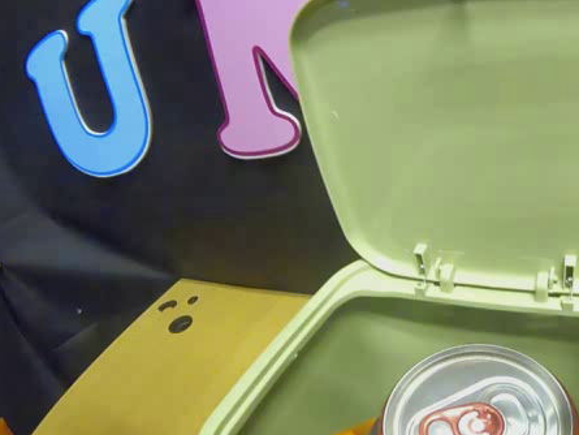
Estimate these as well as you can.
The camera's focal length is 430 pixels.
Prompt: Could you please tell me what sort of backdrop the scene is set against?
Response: A dark, slightly creased backdrop.

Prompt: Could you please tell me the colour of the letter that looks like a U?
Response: The letter is blue.

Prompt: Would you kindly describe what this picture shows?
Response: A drink can is at the opening of a pale green container with its hinged lid raised, in front of a black backdrop with large decorative letters and a tan panel.

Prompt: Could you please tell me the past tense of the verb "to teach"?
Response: The past tense of "to teach" is "taught".

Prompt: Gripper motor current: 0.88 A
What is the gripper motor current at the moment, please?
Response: The gripper motor current is 0.88 A.

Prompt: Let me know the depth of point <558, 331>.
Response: Approx. 20.3 cm.

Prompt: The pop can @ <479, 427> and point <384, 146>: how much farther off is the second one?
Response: Approx. 12.3 cm.

